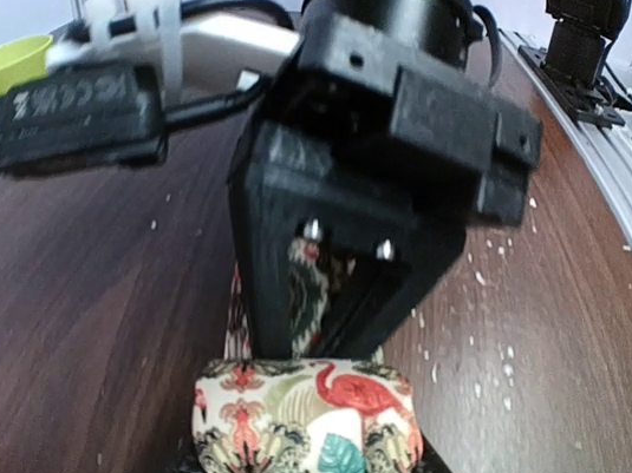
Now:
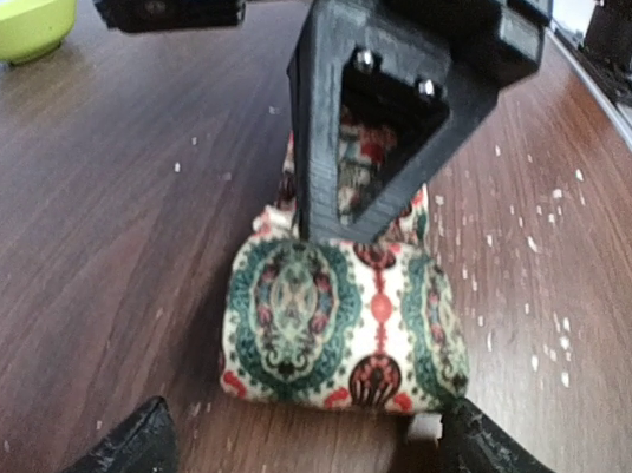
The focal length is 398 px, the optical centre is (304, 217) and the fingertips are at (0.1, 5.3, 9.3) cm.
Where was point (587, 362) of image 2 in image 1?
[530, 386]
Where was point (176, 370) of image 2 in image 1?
[161, 410]
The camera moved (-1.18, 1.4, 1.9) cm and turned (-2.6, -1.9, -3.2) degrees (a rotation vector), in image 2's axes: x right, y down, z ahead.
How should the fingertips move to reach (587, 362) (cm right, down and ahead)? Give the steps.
Match in image 1: (530, 386)
Lens distortion: too large to triangulate
Estimated depth: about 11.2 cm
Right of the camera: about 10.2 cm
Down from the camera: about 5.2 cm
From the fingertips = (right, down, depth) - fingertips = (10.2, 5.2, 11.2) - (0.1, 5.3, 9.3) = (10.1, -0.1, 1.9) cm
Would the fingertips close on that exact spot? no
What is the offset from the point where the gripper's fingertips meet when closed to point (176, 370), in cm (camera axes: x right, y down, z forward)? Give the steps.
Match in image 1: (161, 410)
Lens distortion: too large to triangulate
Estimated depth: about 11.0 cm
Right of the camera: about -3.9 cm
Down from the camera: about 4.6 cm
From the fingertips = (right, down, depth) - fingertips = (-3.9, 4.6, 11.0) - (0.1, 5.3, 9.3) = (-4.0, -0.7, 1.7) cm
Would the fingertips close on that exact spot? no
